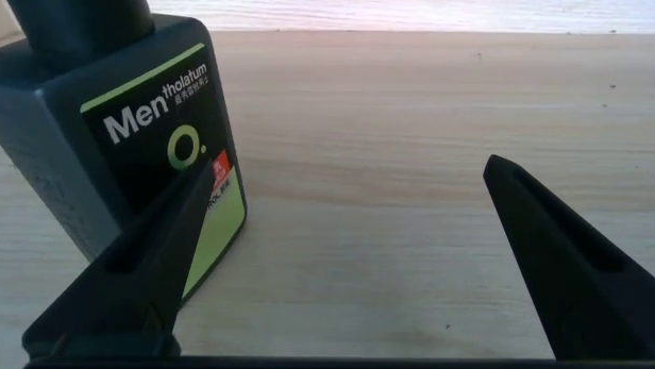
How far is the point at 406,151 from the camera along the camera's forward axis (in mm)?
229

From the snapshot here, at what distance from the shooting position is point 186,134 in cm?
12.0

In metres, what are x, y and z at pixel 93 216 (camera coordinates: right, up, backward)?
(-0.073, -0.010, -0.108)

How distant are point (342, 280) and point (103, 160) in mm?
104

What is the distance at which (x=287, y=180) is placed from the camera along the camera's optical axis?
206mm

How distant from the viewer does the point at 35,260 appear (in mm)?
159

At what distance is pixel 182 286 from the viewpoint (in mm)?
93

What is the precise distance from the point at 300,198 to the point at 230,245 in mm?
47

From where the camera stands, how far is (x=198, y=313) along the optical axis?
5.66 inches

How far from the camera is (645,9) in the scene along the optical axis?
1.238ft

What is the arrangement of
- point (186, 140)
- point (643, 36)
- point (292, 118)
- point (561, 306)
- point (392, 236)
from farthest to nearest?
1. point (643, 36)
2. point (292, 118)
3. point (392, 236)
4. point (186, 140)
5. point (561, 306)

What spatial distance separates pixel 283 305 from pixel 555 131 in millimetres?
225

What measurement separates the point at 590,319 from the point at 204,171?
4.34 inches

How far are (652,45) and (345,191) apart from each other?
0.393 meters

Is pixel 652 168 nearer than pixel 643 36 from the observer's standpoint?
Yes

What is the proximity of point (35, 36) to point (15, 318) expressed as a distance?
4.60 inches

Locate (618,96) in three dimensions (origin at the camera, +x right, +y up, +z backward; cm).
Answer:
(23.7, 7.2, -28.3)

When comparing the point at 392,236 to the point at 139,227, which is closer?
the point at 139,227

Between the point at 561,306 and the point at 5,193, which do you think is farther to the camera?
the point at 5,193

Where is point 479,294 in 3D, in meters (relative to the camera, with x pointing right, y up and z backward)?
(0.065, -0.047, -0.149)

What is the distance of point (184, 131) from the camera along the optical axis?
11.9cm

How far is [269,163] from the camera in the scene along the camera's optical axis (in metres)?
0.216

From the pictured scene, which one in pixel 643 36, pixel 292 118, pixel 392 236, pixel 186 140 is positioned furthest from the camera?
pixel 643 36
